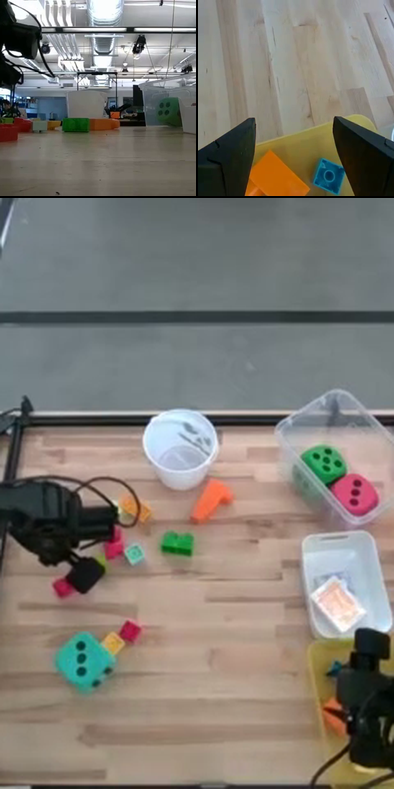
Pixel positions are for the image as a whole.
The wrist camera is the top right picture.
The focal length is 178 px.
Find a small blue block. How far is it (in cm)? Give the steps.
Position in the image: (329, 174)
Endpoints: (315, 170), (342, 181)
Apparent span = √((342 - 315)² + (181 - 170)²) = 29 px
True span ≈ 3.4 cm
Depth = focal length · true span / apparent span = 178 · 3.4 / 29 = 20.9 cm
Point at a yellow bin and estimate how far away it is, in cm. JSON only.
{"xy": [288, 140], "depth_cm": 24.1}
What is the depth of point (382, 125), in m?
0.253
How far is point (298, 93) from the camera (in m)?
0.262
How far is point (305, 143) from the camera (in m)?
0.241
